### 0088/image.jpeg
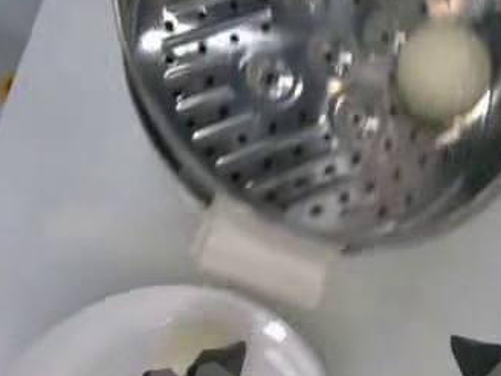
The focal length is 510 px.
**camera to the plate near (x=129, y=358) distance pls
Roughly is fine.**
Approximately 0.47 metres.

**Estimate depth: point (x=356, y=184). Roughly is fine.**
Approximately 0.38 metres.

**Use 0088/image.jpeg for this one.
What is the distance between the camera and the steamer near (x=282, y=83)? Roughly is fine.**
Approximately 0.38 metres.

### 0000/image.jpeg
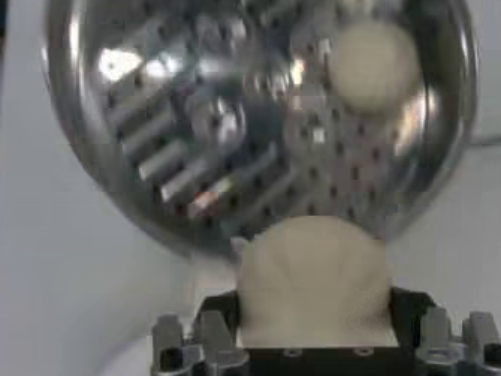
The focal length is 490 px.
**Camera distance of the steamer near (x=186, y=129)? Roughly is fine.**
Approximately 0.39 metres.

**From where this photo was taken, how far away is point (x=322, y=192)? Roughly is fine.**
Approximately 0.39 metres.

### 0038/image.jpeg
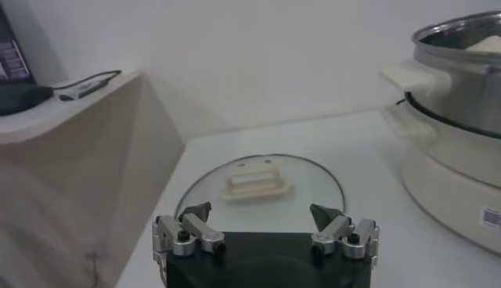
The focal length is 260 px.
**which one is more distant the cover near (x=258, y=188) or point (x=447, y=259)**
The cover near (x=258, y=188).

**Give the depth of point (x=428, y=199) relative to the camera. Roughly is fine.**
Approximately 0.33 metres.

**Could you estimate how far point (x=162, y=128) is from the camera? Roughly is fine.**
Approximately 0.70 metres.

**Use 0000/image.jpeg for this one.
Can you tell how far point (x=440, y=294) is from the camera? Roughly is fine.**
Approximately 0.53 metres.

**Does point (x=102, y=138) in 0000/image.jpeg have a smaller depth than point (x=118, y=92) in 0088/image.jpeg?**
Yes.

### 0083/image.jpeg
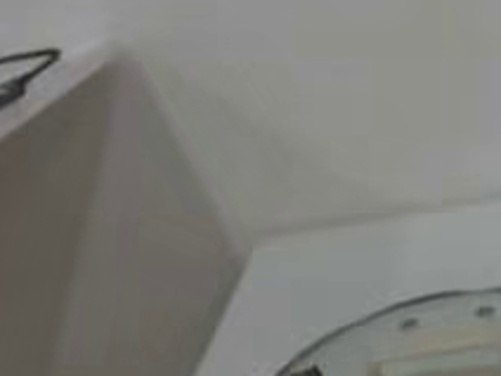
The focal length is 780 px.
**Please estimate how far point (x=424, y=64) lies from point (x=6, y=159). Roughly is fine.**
Approximately 0.39 metres.

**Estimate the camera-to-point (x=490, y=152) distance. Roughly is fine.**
Approximately 0.65 metres.

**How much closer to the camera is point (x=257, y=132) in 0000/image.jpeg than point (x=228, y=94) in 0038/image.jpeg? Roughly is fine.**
0.25 metres.

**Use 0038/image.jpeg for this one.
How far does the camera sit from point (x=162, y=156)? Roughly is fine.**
Approximately 0.74 metres.

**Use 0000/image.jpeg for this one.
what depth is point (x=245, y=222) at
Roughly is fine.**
Approximately 0.38 metres.

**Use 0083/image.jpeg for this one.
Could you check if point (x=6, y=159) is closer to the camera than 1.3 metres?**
Yes.

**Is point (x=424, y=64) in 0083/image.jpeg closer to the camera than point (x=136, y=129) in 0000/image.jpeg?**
No.

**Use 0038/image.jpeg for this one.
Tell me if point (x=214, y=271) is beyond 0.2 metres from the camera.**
No.

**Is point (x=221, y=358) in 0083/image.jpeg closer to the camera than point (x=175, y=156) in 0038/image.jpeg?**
Yes.

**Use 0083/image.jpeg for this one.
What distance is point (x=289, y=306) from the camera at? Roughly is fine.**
Approximately 0.61 metres.

